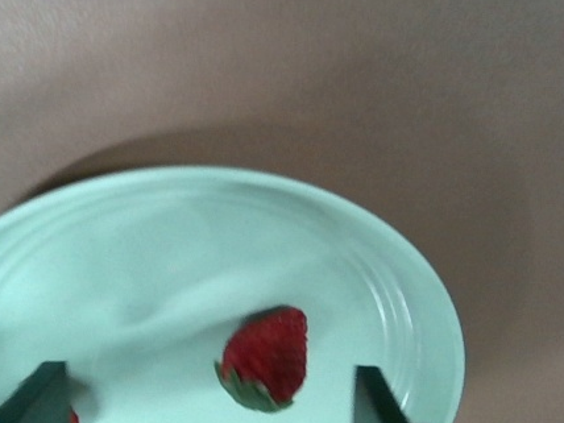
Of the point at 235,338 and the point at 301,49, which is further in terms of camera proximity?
the point at 235,338

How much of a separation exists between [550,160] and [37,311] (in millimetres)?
185

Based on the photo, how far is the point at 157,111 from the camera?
15.0 centimetres

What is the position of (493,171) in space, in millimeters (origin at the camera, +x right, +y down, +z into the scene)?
(72, -14, 181)

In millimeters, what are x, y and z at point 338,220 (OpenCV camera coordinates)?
(17, 3, 160)

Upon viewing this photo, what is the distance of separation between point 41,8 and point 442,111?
12.3 cm

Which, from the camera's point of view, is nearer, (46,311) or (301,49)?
(301,49)

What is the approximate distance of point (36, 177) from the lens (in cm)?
15.3

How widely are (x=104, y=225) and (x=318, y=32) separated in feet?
0.287

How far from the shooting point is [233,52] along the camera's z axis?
147 mm

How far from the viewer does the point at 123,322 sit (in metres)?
0.178

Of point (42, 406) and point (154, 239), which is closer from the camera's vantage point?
point (42, 406)

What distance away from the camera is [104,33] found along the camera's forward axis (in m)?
0.138

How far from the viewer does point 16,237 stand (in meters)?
0.145

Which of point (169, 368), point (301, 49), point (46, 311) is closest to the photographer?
point (301, 49)

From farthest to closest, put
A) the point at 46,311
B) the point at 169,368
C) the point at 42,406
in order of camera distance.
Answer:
1. the point at 169,368
2. the point at 46,311
3. the point at 42,406

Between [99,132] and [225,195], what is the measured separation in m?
0.043

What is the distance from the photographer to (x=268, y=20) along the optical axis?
0.144m

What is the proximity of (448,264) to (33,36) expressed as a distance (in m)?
0.160

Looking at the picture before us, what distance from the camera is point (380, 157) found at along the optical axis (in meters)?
0.171

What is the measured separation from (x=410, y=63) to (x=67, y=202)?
11.0cm

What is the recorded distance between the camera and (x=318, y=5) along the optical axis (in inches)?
5.70

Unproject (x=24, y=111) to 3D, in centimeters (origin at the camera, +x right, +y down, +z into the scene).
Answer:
(-7.5, -2.9, 14.3)
